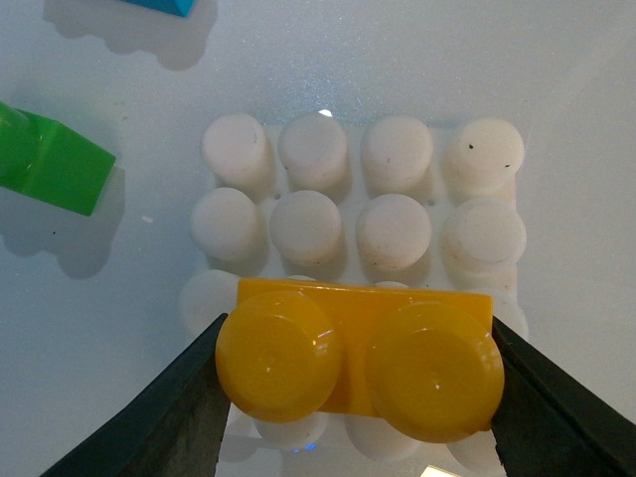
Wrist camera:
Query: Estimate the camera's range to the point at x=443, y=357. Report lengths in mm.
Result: 74 millimeters
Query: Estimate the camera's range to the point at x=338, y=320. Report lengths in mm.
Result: 89 millimeters
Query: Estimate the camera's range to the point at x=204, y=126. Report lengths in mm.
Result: 187 millimeters
